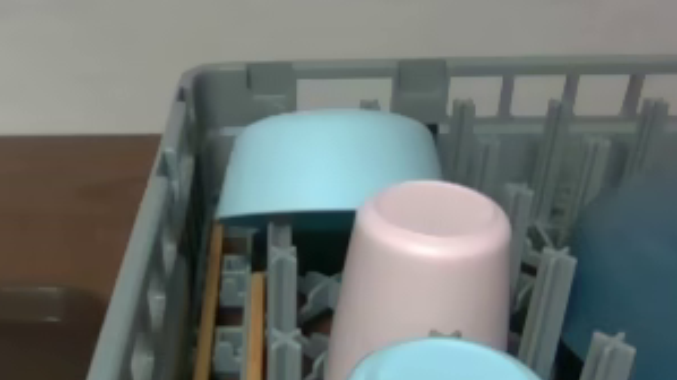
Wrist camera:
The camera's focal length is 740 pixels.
Euclidean distance the surface at 150,150 to the surface at 130,376: 39.1 cm
camera range to the surface at 150,150: 59.5 cm
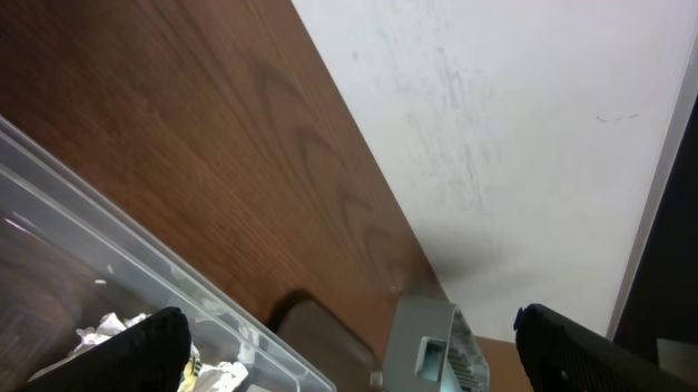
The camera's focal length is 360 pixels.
Euclidean distance the surface at 568,45 to the surface at 196,146: 35.3 cm
camera range to the surface at 671,162: 41.7 cm
